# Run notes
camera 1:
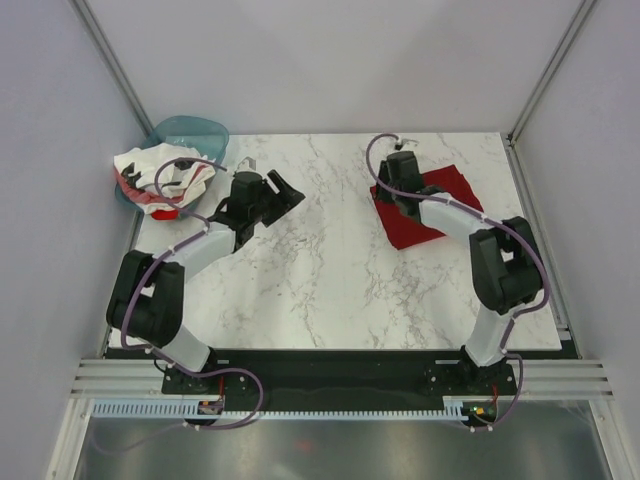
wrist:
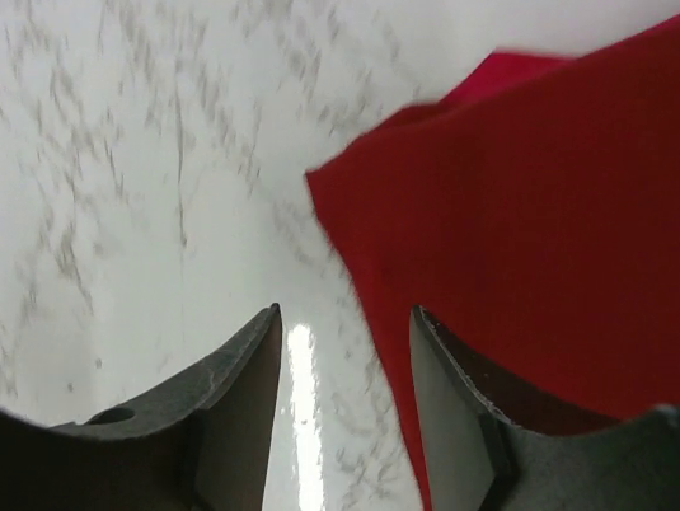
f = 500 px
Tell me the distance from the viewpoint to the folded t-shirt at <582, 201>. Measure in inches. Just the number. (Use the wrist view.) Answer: 7.7
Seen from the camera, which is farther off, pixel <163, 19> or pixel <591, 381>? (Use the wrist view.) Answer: pixel <163, 19>
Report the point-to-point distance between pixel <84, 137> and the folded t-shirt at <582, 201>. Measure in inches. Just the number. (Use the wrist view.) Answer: 10.1
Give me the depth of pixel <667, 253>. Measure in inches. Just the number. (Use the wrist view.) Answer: 7.4
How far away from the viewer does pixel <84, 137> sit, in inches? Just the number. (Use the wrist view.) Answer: 10.9
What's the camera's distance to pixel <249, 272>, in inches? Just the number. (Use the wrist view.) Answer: 9.9
